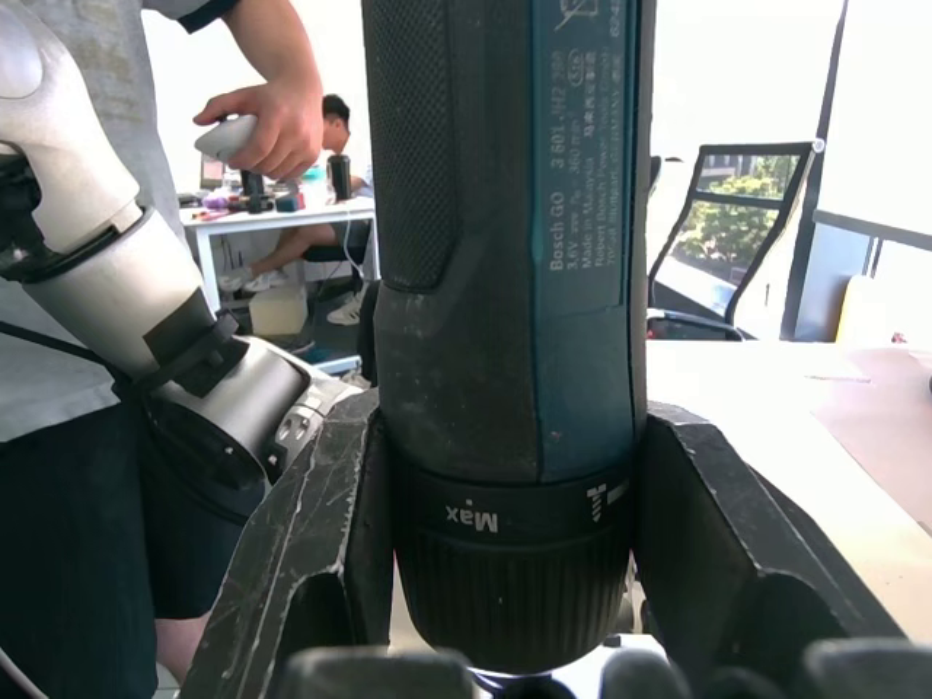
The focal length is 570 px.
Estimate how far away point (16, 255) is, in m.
0.216
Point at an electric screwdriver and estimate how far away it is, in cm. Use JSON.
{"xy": [510, 112], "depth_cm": 6.0}
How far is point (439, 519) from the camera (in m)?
0.078
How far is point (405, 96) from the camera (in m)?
0.064
